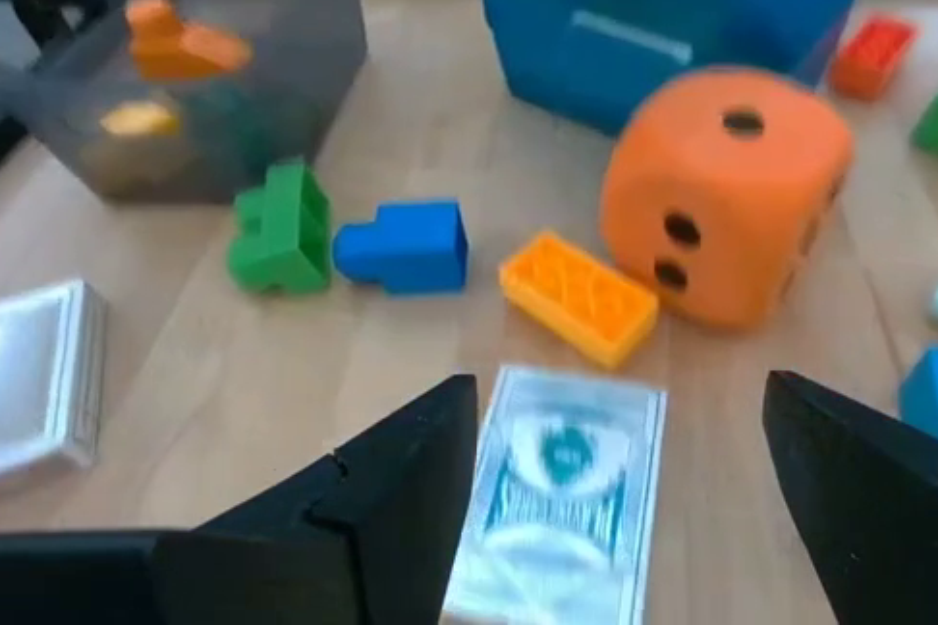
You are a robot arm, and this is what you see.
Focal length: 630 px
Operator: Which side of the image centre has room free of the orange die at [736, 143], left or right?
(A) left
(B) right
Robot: (A) left
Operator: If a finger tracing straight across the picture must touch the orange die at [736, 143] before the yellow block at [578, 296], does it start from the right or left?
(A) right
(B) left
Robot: (A) right
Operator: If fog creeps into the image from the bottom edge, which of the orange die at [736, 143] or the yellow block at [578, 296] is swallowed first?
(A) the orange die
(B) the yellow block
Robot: (B) the yellow block
